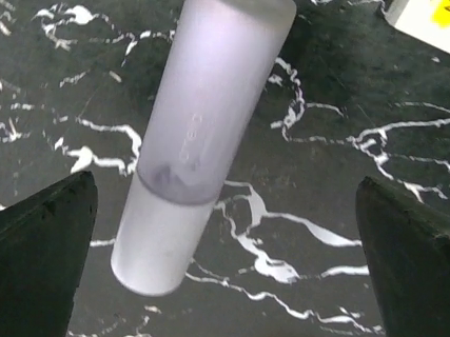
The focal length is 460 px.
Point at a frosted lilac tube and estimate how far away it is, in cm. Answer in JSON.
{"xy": [238, 13], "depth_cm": 12.1}
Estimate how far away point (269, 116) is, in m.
0.17
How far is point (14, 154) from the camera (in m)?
0.18
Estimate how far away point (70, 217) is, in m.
0.12
